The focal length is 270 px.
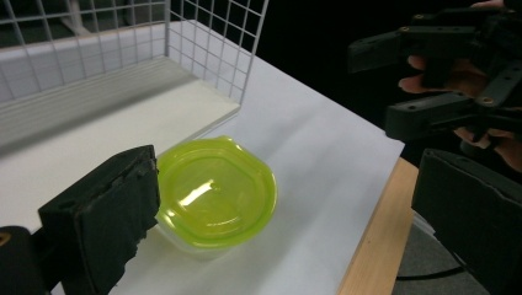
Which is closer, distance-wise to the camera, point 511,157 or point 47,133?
point 511,157

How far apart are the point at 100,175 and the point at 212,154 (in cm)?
18.1

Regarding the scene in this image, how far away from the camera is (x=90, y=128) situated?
0.930ft

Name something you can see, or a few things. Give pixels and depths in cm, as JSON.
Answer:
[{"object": "lidded container", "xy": [213, 190], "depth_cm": 22.8}]

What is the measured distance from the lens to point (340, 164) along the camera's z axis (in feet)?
1.22

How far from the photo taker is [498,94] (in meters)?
0.14

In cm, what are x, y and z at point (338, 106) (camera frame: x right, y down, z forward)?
(14.1, -7.5, 48.1)

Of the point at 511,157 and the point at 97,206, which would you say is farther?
the point at 511,157

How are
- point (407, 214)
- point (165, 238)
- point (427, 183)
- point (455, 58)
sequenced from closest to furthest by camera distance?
point (427, 183) → point (455, 58) → point (165, 238) → point (407, 214)

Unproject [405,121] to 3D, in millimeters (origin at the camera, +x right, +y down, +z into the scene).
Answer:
(80, -15, 147)

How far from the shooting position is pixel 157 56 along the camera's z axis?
0.41 m

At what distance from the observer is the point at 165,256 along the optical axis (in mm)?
230

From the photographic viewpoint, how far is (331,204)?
320mm

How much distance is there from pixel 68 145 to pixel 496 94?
1.114 ft

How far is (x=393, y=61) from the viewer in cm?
21.3

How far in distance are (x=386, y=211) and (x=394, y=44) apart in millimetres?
236

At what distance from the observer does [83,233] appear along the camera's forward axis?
0.06 m

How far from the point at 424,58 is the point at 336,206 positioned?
183 millimetres
